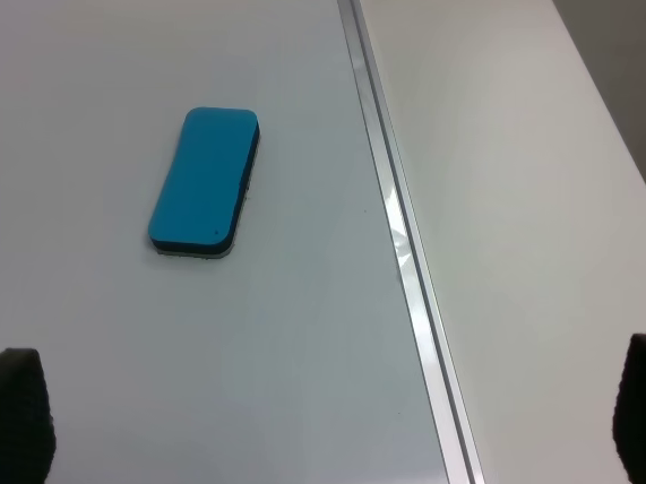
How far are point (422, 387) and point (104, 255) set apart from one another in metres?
0.207

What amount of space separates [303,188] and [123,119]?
0.150 m

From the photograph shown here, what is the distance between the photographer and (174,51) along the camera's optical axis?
545mm

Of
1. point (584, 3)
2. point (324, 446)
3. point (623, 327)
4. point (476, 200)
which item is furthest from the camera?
point (584, 3)

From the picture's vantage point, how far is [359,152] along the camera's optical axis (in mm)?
466

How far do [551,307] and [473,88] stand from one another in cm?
18.9

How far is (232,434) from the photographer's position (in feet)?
1.141

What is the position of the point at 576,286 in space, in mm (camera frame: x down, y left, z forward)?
(25, -143, 392)

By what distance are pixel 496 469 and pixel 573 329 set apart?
0.302 feet

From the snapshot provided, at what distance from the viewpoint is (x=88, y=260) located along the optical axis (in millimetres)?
421

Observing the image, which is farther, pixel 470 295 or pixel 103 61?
pixel 103 61

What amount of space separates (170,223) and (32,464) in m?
0.315

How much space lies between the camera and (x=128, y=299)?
402 millimetres

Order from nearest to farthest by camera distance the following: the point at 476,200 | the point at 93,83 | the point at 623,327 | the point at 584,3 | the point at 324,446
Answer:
the point at 324,446 → the point at 623,327 → the point at 476,200 → the point at 93,83 → the point at 584,3

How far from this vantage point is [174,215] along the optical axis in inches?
16.60

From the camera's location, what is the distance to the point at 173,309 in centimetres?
39.6

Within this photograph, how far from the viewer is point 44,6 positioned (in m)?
0.592

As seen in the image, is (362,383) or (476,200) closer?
(362,383)

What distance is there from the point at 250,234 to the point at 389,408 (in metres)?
0.141

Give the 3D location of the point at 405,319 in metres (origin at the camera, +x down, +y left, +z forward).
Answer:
(0.043, -0.046, 0.384)

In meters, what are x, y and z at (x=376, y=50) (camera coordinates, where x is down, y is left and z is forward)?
(-0.149, -0.041, 0.534)

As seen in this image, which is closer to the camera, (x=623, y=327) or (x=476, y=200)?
(x=623, y=327)

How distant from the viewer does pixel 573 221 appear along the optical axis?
42.2 centimetres
